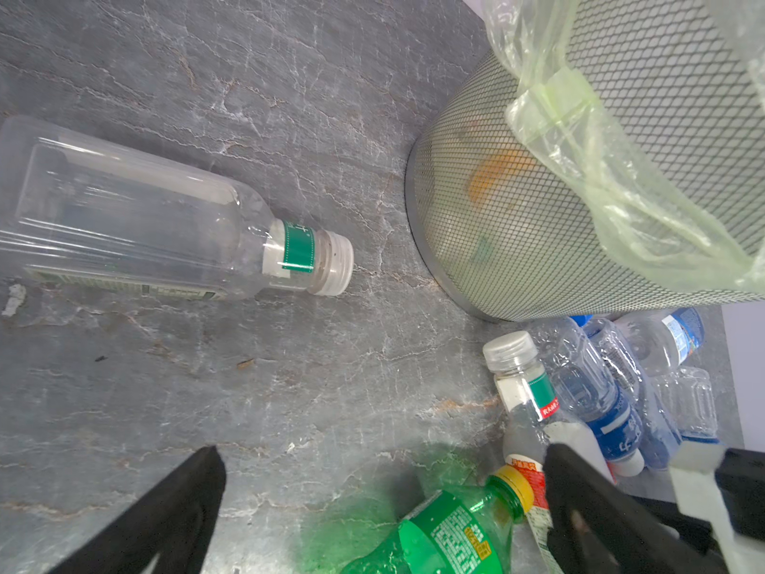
side shift to align with the green bottle ... 5cm to the right.
fingertips to the green bottle along approach axis ... 5cm.
the green bottle vertical alignment error from the gripper's centerline, hand camera ... 13cm down.
